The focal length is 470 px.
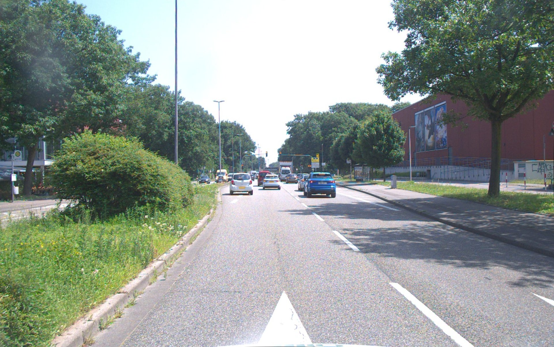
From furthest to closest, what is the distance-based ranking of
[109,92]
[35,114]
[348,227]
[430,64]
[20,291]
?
1. [109,92]
2. [35,114]
3. [430,64]
4. [348,227]
5. [20,291]

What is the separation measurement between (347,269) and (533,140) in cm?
4360

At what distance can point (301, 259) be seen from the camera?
325 inches

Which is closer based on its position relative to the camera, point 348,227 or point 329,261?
point 329,261

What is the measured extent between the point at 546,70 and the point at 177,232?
505 inches

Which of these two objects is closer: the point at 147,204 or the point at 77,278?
the point at 77,278

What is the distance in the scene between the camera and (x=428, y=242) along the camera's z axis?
1050 cm

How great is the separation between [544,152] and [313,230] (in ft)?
131

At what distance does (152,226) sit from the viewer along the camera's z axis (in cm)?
913

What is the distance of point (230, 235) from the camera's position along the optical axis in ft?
37.0

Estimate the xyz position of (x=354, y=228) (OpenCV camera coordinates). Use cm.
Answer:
(204, 154, 1297)

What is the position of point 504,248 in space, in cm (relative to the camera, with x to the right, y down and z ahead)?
(462, 154, 965)

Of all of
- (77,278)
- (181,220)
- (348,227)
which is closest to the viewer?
(77,278)

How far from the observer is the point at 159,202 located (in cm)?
1084

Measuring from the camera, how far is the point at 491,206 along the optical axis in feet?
60.2

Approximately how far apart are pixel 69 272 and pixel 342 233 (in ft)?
26.2

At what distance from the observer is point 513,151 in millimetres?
47924

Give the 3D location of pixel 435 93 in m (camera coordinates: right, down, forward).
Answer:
(7.46, -3.56, 22.60)

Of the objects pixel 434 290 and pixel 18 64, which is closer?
pixel 434 290

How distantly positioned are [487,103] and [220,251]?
53.8 ft

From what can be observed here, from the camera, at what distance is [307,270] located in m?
7.50

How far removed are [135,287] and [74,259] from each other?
793 mm

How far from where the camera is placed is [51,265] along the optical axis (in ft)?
15.8
